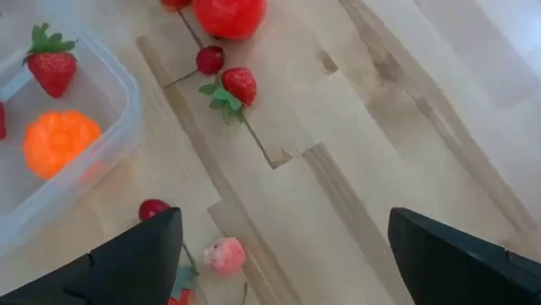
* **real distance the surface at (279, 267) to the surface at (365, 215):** 73 mm
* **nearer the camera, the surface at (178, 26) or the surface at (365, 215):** The surface at (365, 215)
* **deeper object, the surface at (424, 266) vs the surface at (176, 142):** The surface at (176, 142)
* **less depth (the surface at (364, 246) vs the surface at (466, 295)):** The surface at (466, 295)
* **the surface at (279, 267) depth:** 247 mm
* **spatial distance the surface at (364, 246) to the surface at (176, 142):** 161 mm
